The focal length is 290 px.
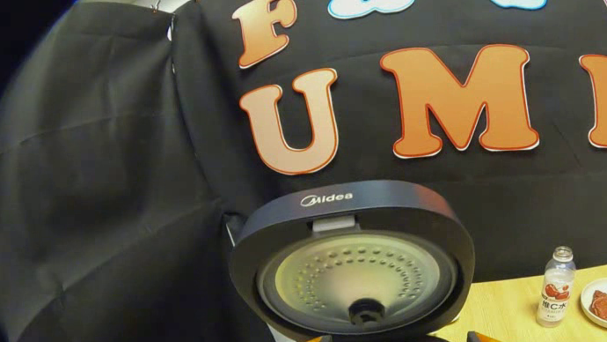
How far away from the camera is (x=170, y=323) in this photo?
619 mm

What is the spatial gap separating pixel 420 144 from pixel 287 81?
0.40m

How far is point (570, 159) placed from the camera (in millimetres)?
433

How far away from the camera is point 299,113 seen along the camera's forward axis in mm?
743

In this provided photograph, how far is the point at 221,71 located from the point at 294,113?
1.159ft

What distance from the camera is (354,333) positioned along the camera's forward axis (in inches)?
11.18

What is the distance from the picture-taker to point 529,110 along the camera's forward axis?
474mm

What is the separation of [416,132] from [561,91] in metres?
0.39

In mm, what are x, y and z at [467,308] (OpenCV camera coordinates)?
(354, 344, 476)

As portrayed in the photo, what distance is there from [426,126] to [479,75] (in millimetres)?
188

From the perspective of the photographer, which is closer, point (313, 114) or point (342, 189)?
point (342, 189)

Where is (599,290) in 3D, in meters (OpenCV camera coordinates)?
(0.650, 0.278, 0.305)

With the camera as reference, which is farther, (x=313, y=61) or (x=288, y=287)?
(x=313, y=61)

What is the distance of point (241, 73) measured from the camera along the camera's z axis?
81.8 cm

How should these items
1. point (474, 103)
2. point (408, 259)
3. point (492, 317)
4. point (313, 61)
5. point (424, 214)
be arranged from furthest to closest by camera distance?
point (313, 61)
point (474, 103)
point (492, 317)
point (408, 259)
point (424, 214)

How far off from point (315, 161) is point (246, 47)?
481 mm

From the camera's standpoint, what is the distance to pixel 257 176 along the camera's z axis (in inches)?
35.57

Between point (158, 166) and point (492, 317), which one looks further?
point (158, 166)

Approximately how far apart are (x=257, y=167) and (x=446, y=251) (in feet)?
2.44

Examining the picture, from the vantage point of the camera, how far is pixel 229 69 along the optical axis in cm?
84.1

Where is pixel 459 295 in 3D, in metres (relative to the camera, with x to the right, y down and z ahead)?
(0.150, 0.138, 0.219)

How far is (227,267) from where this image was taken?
93.4 centimetres

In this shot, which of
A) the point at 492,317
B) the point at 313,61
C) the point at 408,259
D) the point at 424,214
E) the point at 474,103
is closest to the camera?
the point at 424,214
